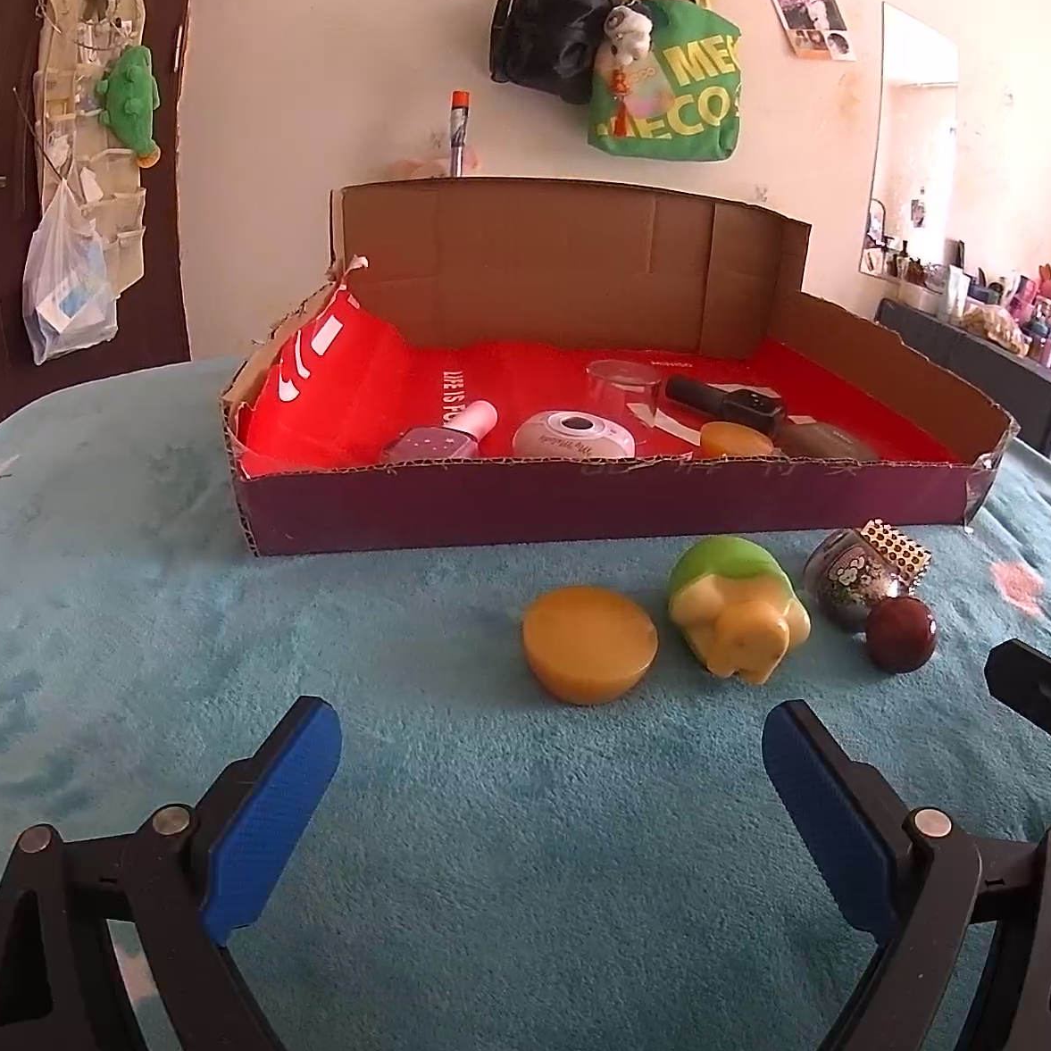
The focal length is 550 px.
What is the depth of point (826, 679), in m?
0.158
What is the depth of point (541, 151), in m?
0.982
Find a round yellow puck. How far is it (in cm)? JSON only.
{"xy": [591, 643], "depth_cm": 14.6}
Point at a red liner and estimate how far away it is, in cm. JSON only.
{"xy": [508, 378], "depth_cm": 34.0}
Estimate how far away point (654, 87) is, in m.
0.777
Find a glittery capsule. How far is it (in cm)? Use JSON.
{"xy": [848, 578], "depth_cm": 16.9}
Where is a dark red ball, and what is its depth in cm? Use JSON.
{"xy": [899, 634], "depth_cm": 15.2}
